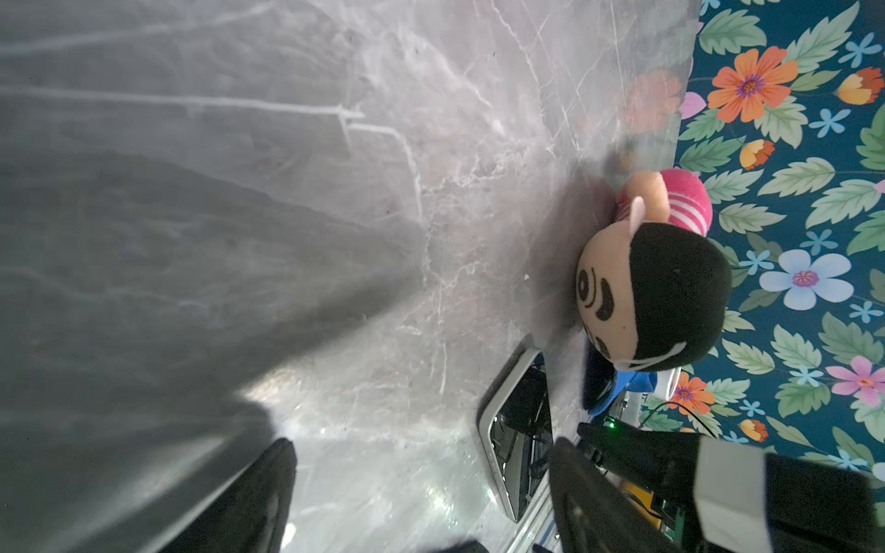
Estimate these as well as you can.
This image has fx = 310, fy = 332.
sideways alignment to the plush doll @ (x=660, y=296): 15.3 cm to the right
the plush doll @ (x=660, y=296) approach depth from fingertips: 10.8 cm
